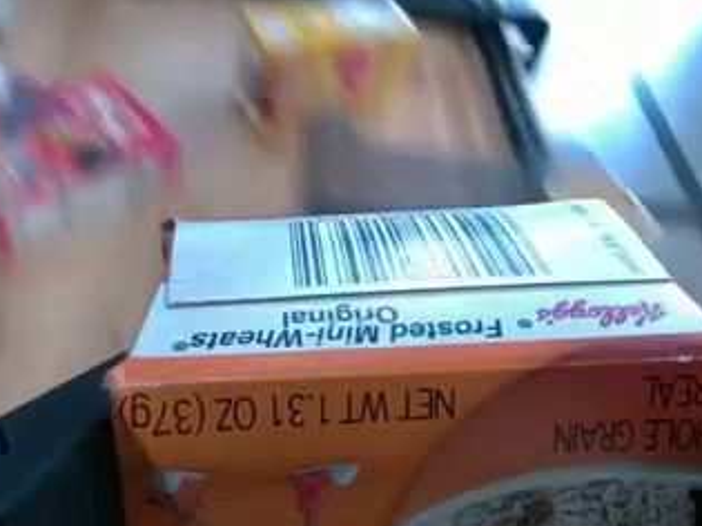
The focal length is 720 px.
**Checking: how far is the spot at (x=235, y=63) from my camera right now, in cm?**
About 56.6 centimetres.

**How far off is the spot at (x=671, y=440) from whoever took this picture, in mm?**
Maybe 81 millimetres.

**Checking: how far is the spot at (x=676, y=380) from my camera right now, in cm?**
It's about 7.8 centimetres away.

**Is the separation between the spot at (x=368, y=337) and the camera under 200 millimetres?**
yep

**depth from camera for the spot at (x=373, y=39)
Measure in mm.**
505 millimetres, roughly.

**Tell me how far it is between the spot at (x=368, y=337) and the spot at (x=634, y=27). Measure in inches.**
Close to 107.0 inches.

